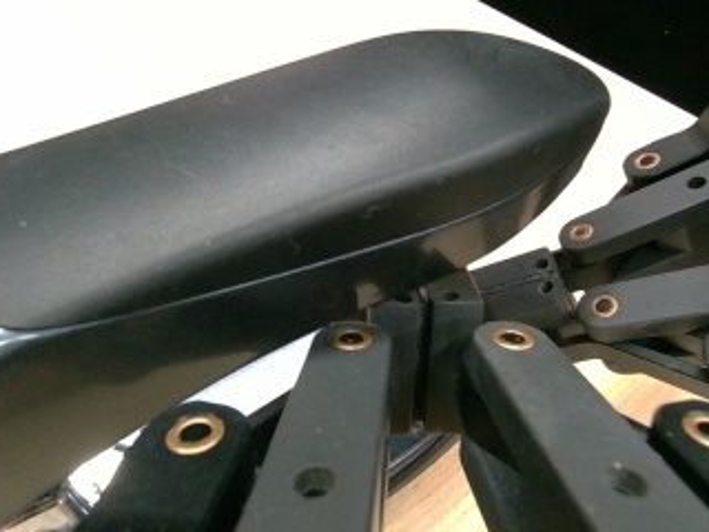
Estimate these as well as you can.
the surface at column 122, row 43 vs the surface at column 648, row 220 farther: surface at column 122, row 43
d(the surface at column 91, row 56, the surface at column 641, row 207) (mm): 260
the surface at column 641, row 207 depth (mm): 92
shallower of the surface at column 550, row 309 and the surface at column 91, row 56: surface at column 550, row 309
